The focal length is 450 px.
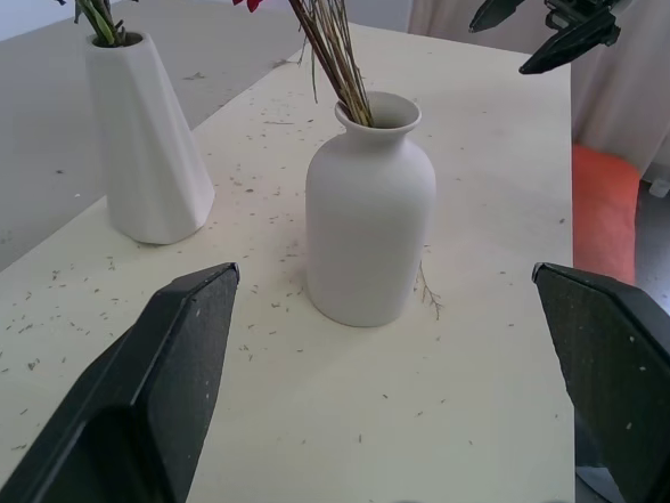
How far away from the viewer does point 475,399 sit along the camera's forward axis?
264 mm

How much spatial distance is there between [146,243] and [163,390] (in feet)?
1.009

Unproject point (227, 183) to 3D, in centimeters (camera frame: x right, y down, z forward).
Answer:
(-9.7, -6.2, 41.0)

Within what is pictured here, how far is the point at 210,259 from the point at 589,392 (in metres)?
0.293

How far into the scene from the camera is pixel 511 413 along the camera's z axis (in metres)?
0.258

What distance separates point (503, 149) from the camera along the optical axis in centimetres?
47.8

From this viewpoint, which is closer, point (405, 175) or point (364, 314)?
point (405, 175)

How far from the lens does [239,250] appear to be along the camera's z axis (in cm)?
34.7

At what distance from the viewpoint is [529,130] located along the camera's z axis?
0.514 meters

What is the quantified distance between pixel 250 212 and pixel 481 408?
0.232 m

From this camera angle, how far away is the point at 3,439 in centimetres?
23.7

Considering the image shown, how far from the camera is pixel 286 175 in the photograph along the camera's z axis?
1.386ft

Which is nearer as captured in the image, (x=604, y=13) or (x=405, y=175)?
(x=405, y=175)

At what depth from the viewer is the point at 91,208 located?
1.227ft

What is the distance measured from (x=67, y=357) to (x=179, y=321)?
249 millimetres

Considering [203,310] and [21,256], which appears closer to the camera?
[203,310]

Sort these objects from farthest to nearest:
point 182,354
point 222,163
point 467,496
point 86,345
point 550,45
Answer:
point 222,163, point 550,45, point 86,345, point 467,496, point 182,354

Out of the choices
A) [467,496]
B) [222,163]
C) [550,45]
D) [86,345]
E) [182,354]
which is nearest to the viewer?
[182,354]

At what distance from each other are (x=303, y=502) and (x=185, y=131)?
0.809ft

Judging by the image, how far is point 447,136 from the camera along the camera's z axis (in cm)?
49.3

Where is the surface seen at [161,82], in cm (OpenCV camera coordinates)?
(-11.1, -10.8, 28.6)

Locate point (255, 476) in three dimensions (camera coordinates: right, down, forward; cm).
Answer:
(-4.0, 11.3, 22.8)

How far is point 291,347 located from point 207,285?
0.682 ft
